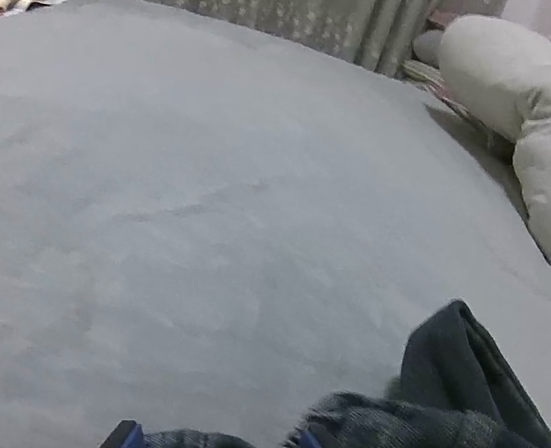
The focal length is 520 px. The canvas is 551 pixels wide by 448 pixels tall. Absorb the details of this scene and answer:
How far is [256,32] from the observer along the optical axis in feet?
4.46

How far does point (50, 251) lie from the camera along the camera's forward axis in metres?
0.34

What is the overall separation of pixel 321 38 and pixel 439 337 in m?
2.23

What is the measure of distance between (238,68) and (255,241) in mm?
590

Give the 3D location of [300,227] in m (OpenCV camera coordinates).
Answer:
(0.024, 0.003, 0.493)

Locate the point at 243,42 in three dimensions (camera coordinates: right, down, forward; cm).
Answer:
(-6.8, -44.1, 119.0)

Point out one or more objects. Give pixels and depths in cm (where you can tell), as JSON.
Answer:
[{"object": "jeans", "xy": [423, 429]}, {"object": "grey bed cover", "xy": [79, 216], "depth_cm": 39.0}]

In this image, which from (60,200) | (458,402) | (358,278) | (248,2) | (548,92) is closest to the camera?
(458,402)

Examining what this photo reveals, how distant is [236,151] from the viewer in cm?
59.7

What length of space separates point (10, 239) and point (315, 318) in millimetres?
234

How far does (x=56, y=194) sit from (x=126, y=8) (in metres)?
0.97

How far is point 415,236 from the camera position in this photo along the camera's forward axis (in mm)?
574

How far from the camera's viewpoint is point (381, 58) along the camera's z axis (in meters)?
2.37

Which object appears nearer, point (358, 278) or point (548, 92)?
point (358, 278)

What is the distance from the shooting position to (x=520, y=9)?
2.29 m

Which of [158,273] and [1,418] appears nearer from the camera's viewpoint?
[1,418]

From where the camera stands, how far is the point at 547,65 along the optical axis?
0.84 m

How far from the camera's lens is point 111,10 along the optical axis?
112.8 cm
